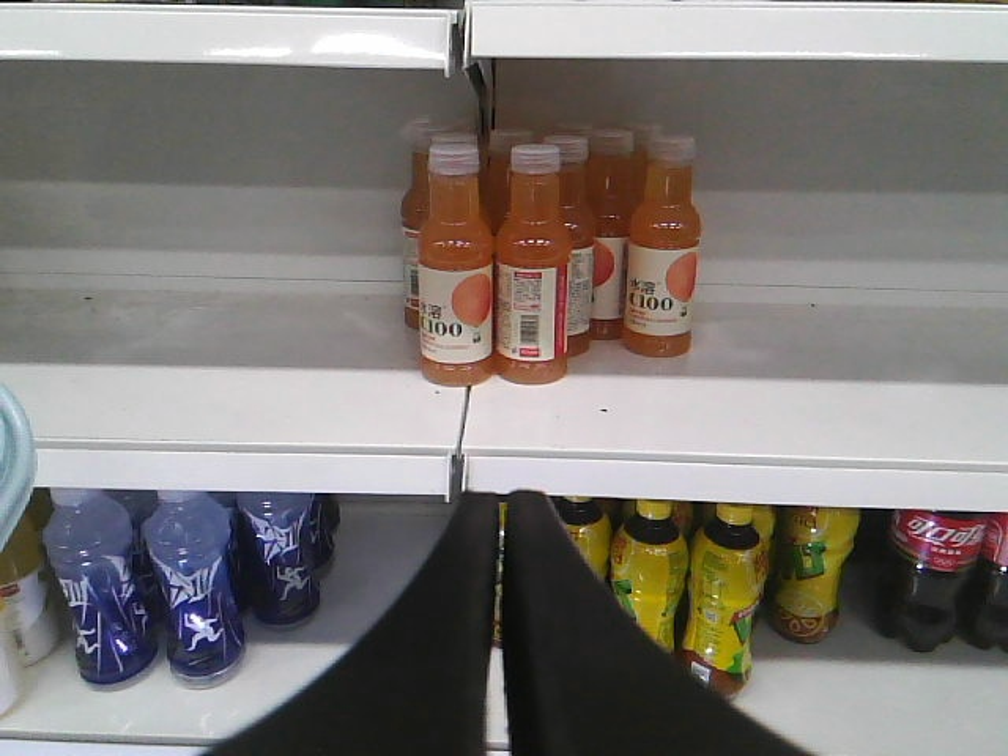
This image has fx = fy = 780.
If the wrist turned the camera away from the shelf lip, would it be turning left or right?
right
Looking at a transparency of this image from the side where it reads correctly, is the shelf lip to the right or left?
left
